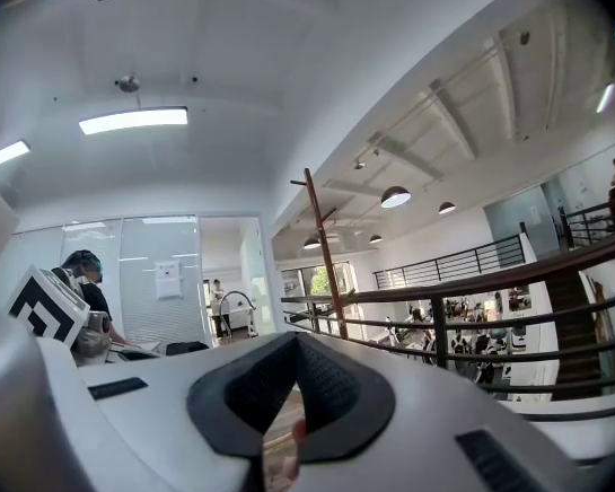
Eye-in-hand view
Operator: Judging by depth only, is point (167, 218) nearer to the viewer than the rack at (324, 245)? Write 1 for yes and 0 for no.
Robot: 0
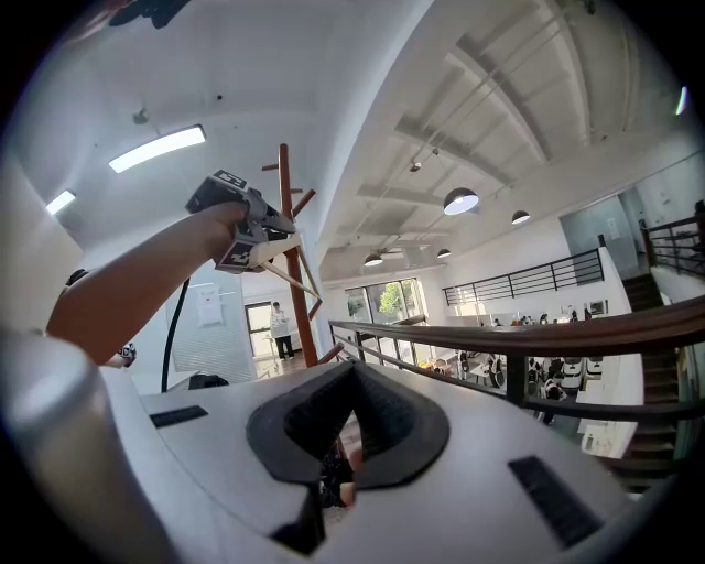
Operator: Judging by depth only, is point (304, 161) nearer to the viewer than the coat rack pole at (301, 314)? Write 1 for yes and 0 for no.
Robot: 0
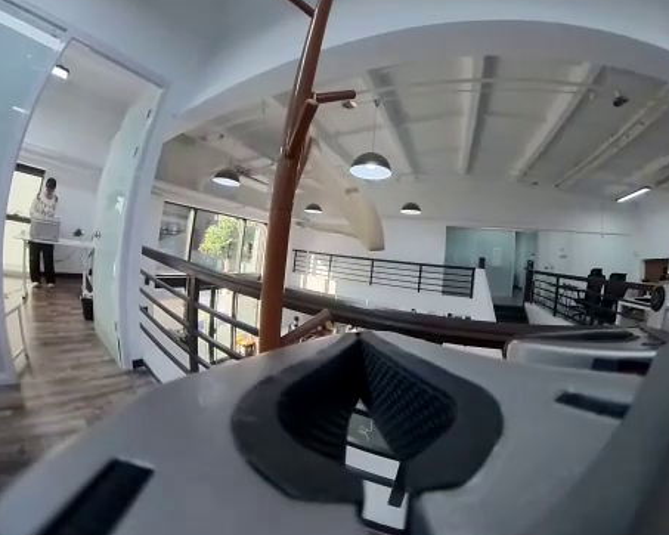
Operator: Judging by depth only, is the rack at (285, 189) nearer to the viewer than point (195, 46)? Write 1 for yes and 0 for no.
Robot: 1
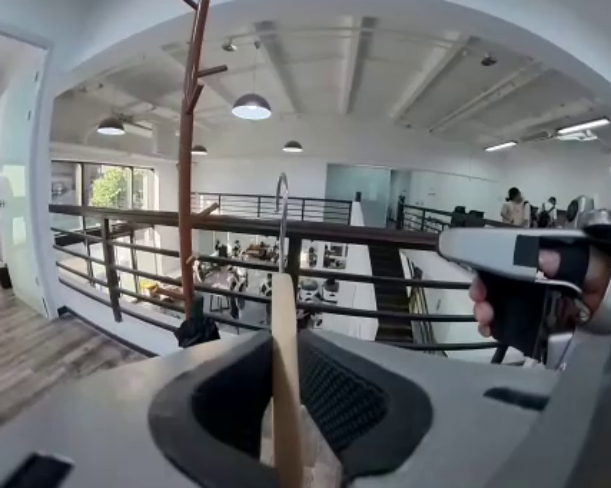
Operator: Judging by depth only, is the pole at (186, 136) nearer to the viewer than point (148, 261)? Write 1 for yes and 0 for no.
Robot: 1
